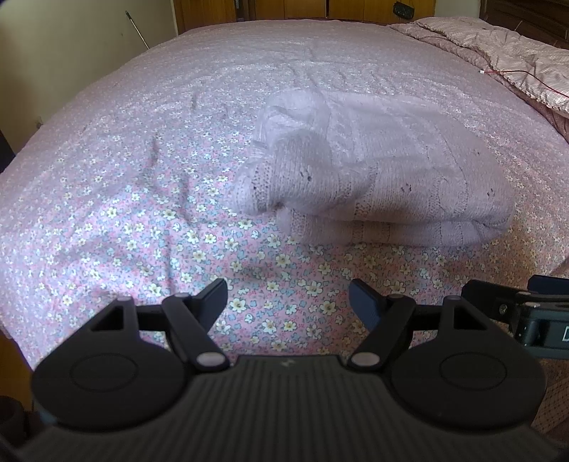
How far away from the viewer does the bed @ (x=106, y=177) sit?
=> about 260 millimeters
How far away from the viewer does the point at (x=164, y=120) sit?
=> about 337 millimeters
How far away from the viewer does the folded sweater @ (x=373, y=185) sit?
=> about 163 millimeters
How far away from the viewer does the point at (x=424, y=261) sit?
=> about 208 millimeters
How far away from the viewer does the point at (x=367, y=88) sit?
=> about 400 millimeters
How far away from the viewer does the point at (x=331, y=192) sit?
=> about 160 millimeters
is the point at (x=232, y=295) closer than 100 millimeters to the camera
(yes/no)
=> no
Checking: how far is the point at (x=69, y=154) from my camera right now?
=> about 307 millimeters
